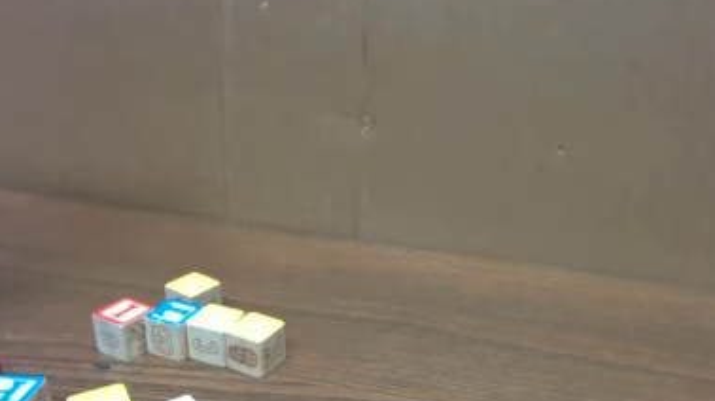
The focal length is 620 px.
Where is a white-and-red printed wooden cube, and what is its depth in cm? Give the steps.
Location: (120, 328)
Edge pixels: (116, 357), (123, 299)
Apparent size = sqrt((123 - 116)^2 + (357 - 299)^2) = 58 px
Physical size: about 4.1 cm
Depth = focal length * physical size / apparent size = 620 * 4.1 / 58 = 43.8 cm
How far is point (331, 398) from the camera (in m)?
0.41
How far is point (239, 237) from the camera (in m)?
0.63
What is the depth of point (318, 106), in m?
0.60
